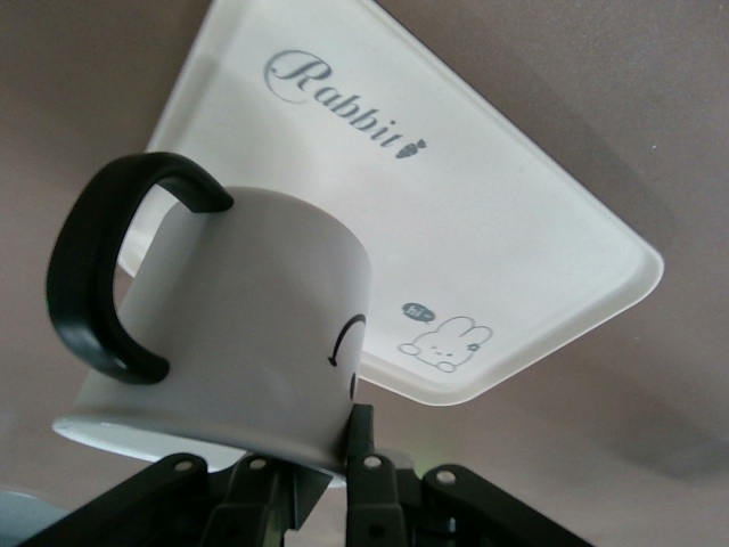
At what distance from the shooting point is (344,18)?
0.191 metres

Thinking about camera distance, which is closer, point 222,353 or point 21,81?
point 222,353

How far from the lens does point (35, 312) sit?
33.0 centimetres

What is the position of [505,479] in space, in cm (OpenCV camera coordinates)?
(16.5, 24.3, 53.0)

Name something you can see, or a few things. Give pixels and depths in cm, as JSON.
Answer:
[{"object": "black handle", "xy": [90, 274], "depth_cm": 8.4}, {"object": "tray", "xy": [478, 218], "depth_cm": 26.6}]

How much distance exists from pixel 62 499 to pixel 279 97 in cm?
65.4

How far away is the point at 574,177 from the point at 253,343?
0.687ft

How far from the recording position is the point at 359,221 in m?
0.268

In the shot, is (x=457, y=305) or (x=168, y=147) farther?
(x=457, y=305)

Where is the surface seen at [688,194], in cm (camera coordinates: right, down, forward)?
(18.6, -4.9, 25.4)

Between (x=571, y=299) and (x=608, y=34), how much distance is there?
174 millimetres

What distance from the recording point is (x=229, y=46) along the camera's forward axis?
0.199 meters

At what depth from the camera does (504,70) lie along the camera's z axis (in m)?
0.208

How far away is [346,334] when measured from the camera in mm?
149

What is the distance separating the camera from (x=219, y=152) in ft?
0.773

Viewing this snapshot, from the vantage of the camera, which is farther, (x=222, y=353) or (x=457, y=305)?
(x=457, y=305)

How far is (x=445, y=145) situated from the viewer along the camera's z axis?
0.233m

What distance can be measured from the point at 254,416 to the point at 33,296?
30.0 centimetres
